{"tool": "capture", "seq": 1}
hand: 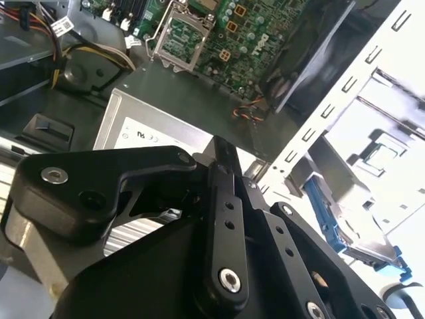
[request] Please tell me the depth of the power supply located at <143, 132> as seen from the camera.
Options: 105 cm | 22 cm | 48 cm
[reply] 22 cm
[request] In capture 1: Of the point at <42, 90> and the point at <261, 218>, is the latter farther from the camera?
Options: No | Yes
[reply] No
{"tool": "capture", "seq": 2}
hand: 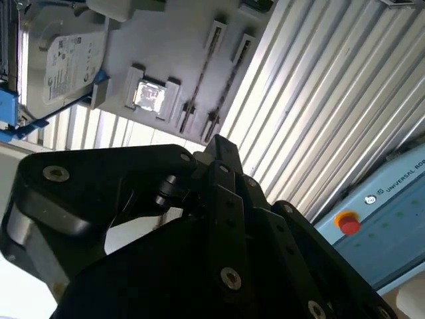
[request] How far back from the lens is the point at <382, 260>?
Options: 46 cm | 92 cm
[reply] 46 cm
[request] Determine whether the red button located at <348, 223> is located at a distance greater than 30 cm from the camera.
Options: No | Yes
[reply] Yes
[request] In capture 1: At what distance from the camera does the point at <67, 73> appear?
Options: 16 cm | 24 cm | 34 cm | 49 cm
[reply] 34 cm
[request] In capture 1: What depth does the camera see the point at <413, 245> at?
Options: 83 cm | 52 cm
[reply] 52 cm
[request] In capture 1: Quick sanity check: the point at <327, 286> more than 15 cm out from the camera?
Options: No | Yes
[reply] No
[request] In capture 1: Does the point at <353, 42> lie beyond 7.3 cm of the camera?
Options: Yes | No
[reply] Yes
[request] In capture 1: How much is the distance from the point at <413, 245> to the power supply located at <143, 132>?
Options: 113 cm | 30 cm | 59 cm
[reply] 59 cm
